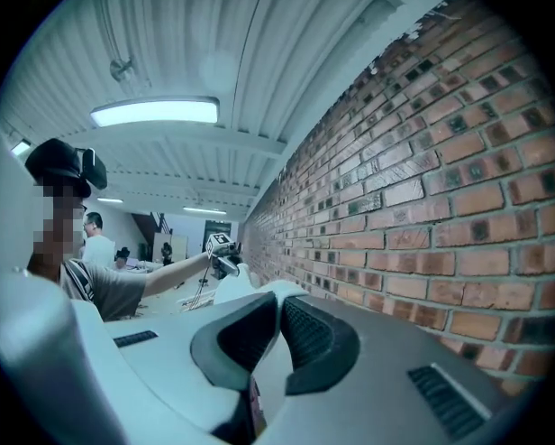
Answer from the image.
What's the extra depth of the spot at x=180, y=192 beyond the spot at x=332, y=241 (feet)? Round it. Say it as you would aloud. nine feet
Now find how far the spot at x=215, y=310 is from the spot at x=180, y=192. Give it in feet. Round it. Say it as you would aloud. fourteen feet
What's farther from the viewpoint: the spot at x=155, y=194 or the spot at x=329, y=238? the spot at x=155, y=194
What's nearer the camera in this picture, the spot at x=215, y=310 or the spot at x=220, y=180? the spot at x=215, y=310
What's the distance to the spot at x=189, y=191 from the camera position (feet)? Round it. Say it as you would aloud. ten feet
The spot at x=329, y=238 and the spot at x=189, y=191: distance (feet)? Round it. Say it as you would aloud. twelve feet
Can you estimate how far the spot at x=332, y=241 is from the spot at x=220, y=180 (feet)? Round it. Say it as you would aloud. nine feet
